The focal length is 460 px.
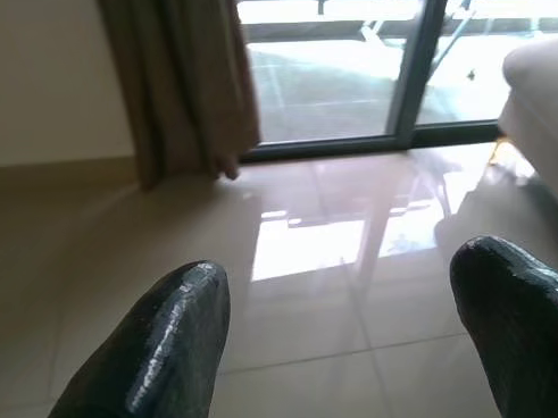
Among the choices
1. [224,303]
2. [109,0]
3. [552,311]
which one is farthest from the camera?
[109,0]

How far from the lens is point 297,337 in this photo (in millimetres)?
894

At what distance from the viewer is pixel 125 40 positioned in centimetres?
87.6

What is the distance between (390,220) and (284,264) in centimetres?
29.8

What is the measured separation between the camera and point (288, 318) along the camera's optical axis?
36.12 inches

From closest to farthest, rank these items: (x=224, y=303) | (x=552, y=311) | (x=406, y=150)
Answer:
(x=552, y=311) < (x=224, y=303) < (x=406, y=150)

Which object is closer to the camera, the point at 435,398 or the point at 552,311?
the point at 552,311

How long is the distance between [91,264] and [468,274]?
969 millimetres

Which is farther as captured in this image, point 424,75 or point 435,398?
point 424,75

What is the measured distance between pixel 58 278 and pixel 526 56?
3.833 ft

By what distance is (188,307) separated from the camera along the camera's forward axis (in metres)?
0.077

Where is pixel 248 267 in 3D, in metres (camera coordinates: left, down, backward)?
(0.066, 0.128, -0.990)

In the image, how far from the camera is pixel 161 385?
0.202 ft

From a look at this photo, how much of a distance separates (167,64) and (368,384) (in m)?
0.724

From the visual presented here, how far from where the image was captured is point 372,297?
3.152 feet

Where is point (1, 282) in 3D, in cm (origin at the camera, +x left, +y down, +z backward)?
(54.7, 14.6, -92.0)

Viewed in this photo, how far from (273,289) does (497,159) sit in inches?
31.61

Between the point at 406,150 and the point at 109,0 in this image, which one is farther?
the point at 406,150

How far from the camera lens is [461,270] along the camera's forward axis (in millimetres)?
97

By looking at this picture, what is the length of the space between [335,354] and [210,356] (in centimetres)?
83.9

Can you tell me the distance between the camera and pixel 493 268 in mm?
84

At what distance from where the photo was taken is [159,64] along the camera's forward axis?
0.902 meters

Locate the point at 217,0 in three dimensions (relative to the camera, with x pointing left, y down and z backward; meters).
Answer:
(0.110, -0.373, -0.838)
